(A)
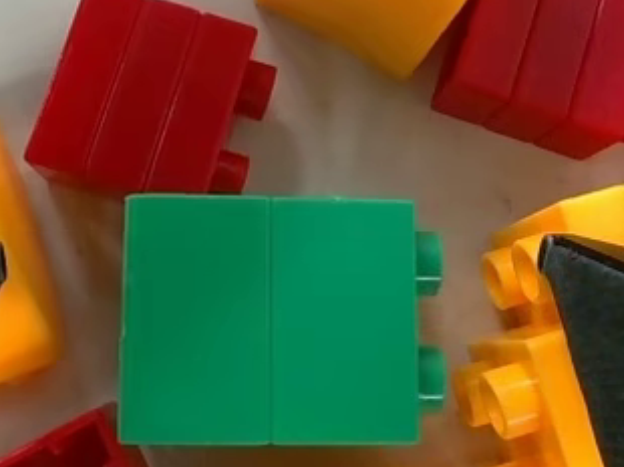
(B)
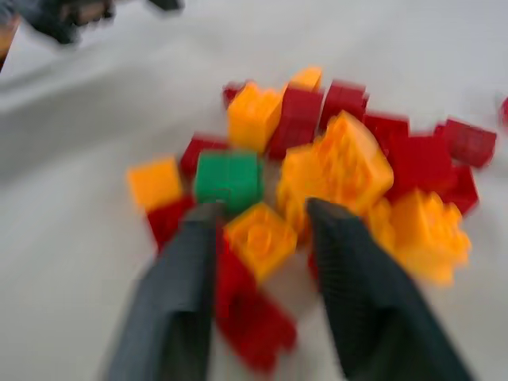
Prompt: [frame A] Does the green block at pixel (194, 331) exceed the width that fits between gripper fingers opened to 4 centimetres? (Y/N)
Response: N

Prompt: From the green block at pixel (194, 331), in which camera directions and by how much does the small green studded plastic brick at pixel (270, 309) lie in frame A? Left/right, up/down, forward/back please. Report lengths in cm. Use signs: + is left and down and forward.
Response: [-1.0, -0.3, +0.0]

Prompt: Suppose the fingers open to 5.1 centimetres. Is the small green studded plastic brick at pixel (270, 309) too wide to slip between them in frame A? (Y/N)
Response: N

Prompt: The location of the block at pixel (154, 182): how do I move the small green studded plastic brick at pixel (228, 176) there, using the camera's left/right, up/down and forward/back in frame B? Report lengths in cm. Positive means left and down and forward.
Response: [+4.3, +0.3, +0.6]

